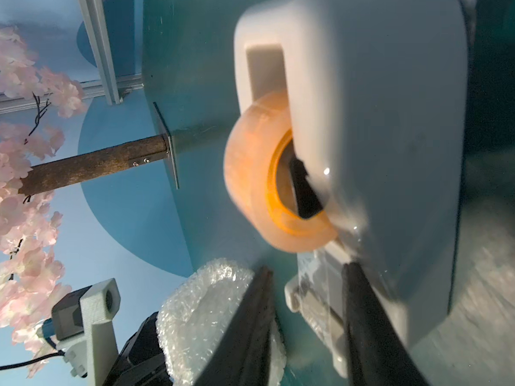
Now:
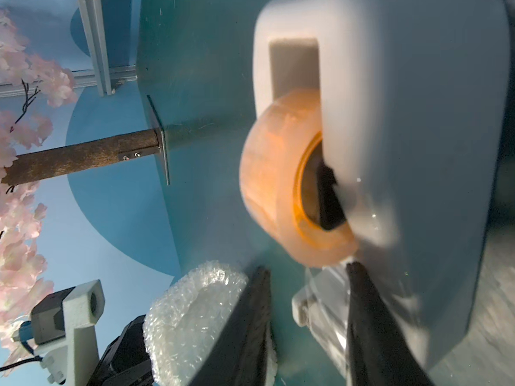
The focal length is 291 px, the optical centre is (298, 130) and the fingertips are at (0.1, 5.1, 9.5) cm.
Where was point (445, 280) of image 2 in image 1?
[419, 261]
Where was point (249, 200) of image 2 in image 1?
[233, 194]
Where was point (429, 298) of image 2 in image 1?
[403, 274]
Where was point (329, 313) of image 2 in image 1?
[319, 298]
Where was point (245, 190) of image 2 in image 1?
[228, 185]
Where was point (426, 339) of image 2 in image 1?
[405, 314]
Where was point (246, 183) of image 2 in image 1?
[228, 178]
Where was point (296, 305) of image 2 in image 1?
[288, 291]
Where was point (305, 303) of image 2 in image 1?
[296, 289]
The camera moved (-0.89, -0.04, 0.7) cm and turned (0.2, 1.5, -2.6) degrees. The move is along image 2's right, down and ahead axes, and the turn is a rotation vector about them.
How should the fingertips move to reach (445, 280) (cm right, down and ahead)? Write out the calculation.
Match in image 1: (419, 261)
Lens distortion: small
With the camera's turn undone = (419, 261) rotated by (-0.2, -1.5, 2.6) degrees = (404, 266)
Shift in x = 404 - 445 = -41 px
Pixels from centre = 404 - 298 = 106 px
Depth = (focal length * move right - pixels from centre * move ahead) / shift = (291 * (-0.89) - 106 * 0.7) / (-41) = (-258.99 - 74.2) / (-41) = -333.19 / (-41) = 8.1 cm
Right of the camera ~ 4.1 cm
Down from the camera ~ 3.9 cm
From the fingertips = (right, down, depth) - fingertips = (4.1, 3.9, 8.1) - (0.1, 5.1, 9.5) = (4.0, -1.2, -1.4) cm
Between the fingers? maybe
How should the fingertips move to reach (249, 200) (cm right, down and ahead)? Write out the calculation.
Match in image 1: (233, 194)
Lens distortion: small
With the camera's turn undone = (233, 194) rotated by (-0.2, -1.5, 2.6) degrees = (222, 192)
Shift in x = 222 - 249 = -27 px
Pixels from centre = 222 - 298 = -76 px
Depth = (focal length * move right - pixels from centre * move ahead) / shift = (291 * (-0.89) - (-76) * 0.7) / (-27) = (-258.99 - (-53.2)) / (-27) = -205.79 / (-27) = 7.6 cm
Right of the camera = (x - centre x) * depth / focal length = (249 - 298) * 7.6 / 291 = -1.3 cm
Down from the camera = (y - centre y) * depth / focal length = (200 - 130) * 7.6 / 291 = 1.8 cm
From the fingertips = (right, down, depth) - fingertips = (-1.3, 1.8, 7.6) - (0.1, 5.1, 9.5) = (-1.4, -3.3, -1.9) cm
Between the fingers? no
